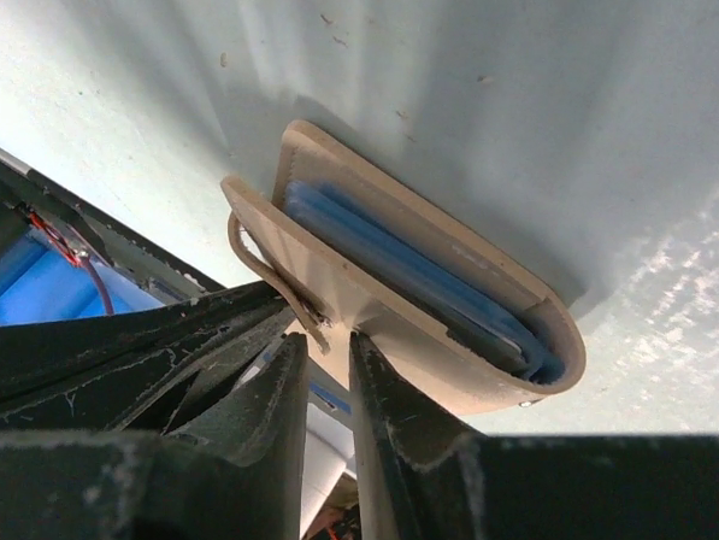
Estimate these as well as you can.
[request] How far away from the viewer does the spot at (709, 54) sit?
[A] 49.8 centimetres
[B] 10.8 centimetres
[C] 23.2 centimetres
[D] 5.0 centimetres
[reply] [D] 5.0 centimetres
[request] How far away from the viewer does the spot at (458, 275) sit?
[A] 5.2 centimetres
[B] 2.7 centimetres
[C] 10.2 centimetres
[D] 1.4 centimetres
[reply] [C] 10.2 centimetres
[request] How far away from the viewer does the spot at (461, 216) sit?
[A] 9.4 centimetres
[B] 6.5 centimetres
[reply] [A] 9.4 centimetres
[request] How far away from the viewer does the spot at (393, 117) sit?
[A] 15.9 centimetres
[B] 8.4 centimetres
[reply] [B] 8.4 centimetres
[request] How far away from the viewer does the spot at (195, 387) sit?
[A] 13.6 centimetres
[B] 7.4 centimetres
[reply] [A] 13.6 centimetres
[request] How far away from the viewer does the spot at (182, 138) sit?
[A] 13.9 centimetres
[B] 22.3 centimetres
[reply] [A] 13.9 centimetres
